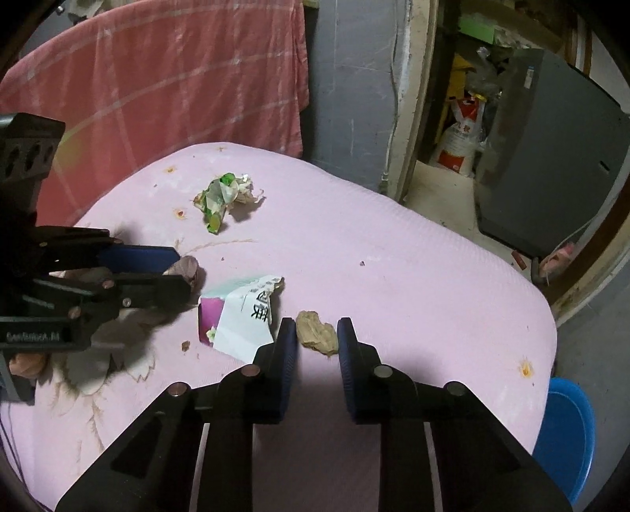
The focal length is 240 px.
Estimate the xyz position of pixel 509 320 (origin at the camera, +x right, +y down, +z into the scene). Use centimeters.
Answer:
(12.7, 3.7, 11.5)

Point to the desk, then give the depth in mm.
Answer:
(414, 275), 140 mm

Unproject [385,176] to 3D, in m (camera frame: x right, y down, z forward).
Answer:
(0.191, -0.226, 0.586)

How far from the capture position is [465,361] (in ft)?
0.334

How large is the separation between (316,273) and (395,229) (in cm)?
7.0

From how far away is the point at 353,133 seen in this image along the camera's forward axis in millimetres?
543

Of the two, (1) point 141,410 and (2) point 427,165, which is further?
(2) point 427,165

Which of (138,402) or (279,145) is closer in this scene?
(138,402)

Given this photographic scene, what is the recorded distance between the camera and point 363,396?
0.067 meters

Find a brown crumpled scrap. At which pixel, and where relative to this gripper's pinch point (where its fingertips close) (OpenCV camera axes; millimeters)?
(317, 333), offset (1, -3, -17)

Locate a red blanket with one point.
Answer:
[157, 86]

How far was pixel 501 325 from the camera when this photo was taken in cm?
11.3

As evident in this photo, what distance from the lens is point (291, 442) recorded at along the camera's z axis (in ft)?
0.273

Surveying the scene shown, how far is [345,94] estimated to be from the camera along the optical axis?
0.471m

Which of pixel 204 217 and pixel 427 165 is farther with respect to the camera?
pixel 427 165

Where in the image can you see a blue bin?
(563, 433)

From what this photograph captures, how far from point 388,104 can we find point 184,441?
604mm

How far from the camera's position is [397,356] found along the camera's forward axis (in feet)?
0.355

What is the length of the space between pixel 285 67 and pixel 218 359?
0.500 meters

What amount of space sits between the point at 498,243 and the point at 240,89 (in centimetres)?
109.8

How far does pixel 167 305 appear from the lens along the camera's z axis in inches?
4.58
